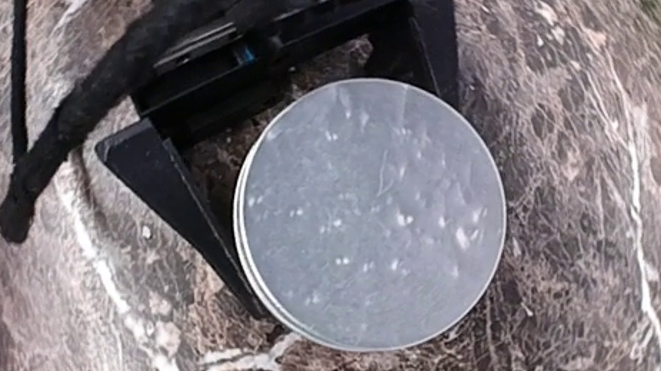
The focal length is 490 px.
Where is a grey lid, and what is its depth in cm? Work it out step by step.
Position in the image: (370, 199)
Edge pixels: (369, 79), (369, 350)
Size in the image = 350 - 79 = 271 px
Real size: about 8.2 cm
Distance from the camera = focal length * real size / size in the image = 490 * 8.2 / 271 = 14.8 cm
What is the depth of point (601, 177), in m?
0.221
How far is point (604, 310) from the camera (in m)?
0.204
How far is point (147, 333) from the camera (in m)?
0.188
